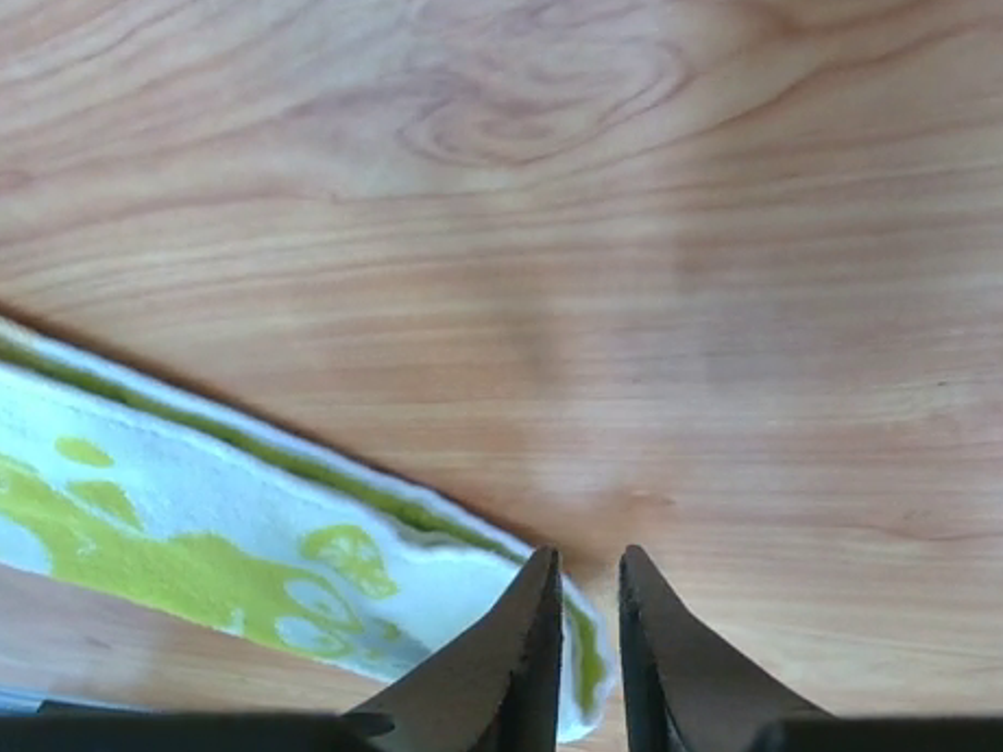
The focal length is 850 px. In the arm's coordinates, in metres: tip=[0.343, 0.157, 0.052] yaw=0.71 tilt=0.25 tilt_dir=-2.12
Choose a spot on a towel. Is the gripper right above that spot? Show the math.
Towel: pixel (62, 465)
Going straight down, the gripper lands at: (633, 415)
Offset right in the image ~ -0.154 m
Offset up in the image ~ -0.053 m
Image right, in the arm's axes = (cos(yaw), sin(yaw)) = (cos(0.71), sin(0.71)) = (0.758, 0.652)
Image up, in the arm's axes = (-sin(yaw), cos(yaw)) = (-0.652, 0.758)
Move = offset right * image right + offset up * image up = -0.154 * (0.758, 0.652) + (-0.053) * (-0.652, 0.758) = (-0.082, -0.141) m
New position = tip + move = (0.343, 0.157) + (-0.082, -0.141) = (0.261, 0.016) m
Distance to move = sqrt((-0.082)**2 + (-0.141)**2) = 0.163 m
Lined up (within 0.02 m)? 0.163 >= 0.02, so no
